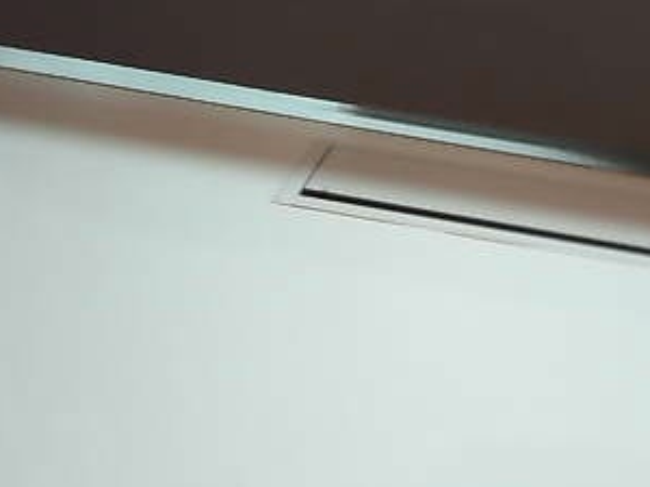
At what distance from the camera does the surface at (635, 347) appear?
a: 0.887 m
b: 0.511 m
b: 0.511 m
camera to the surface at (352, 50) distance pls
a: 0.407 m
b: 0.723 m
b: 0.723 m
The surface at (352, 50) from the surface at (16, 356), distance?
a: 0.061 m
b: 0.110 m
c: 0.355 m
d: 0.197 m
c: 0.355 m
